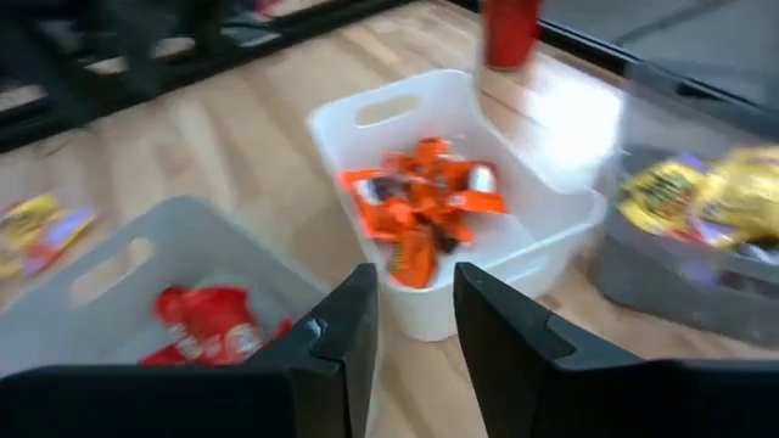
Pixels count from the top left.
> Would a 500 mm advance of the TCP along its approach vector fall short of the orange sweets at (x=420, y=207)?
nope
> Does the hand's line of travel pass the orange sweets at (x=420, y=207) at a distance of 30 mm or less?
nope
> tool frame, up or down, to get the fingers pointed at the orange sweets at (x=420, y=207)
down
